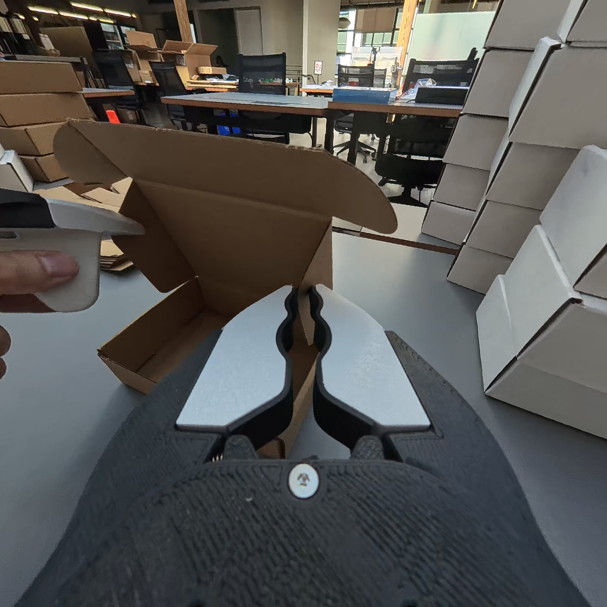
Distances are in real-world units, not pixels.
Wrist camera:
Straight-line distance, point (x=253, y=230) to point (x=196, y=317): 13.9 cm.
In camera coordinates, point (x=253, y=230) has a depth of 16.2 cm.
From the look of it, point (x=245, y=164) is 12.1 cm from the camera.
Comparing how far point (x=141, y=285) and point (x=579, y=273) are from the camera, the nearer is point (x=579, y=273).
From the look of it, point (x=196, y=317) is 26.0 cm from the camera.
